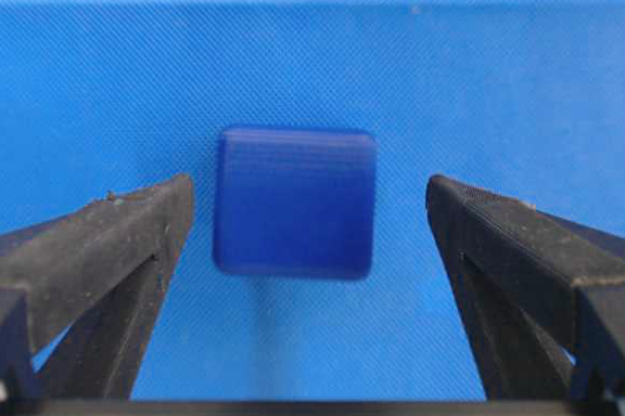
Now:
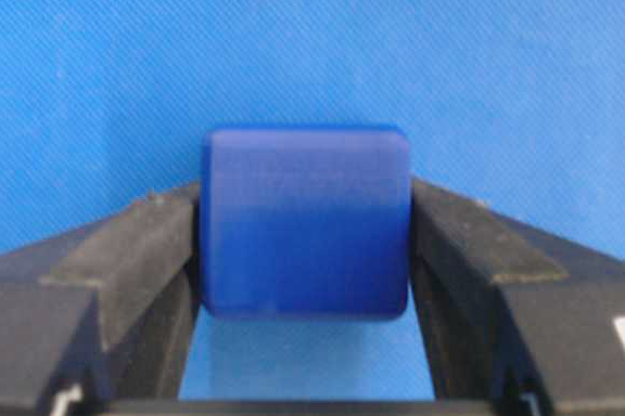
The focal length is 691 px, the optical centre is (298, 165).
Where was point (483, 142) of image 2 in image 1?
[424, 145]
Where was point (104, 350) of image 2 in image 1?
on the gripper
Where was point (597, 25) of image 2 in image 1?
[511, 52]
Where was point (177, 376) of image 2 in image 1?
moved
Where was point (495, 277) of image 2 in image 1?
on the gripper
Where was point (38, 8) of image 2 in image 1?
[68, 39]
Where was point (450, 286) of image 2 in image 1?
on the gripper
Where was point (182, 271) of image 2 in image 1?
on the gripper
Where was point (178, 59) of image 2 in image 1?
[180, 79]
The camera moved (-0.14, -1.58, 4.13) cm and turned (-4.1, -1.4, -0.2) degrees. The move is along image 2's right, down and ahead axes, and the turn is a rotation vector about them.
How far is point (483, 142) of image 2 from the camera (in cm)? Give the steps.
In image 1: (424, 145)
Lens distortion: small
Corrected for the turn = (424, 145) rotated by (4.1, 1.4, 0.2) degrees = (442, 96)
Parallax in y = 96 - 142 = -46 px
Pixels from centre = 96 - 165 = -69 px
Depth = (focal length * move down - pixels from centre * move ahead) / parallax = (691 * (-1.58) - (-69) * 4.13) / (-46) = (-1091.78 - (-284.97)) / (-46) = -806.81 / (-46) = 17.5 cm
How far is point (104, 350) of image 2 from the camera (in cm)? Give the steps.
In image 1: it moves with the camera, so can't triangulate
Depth by eye ~ 10.2 cm
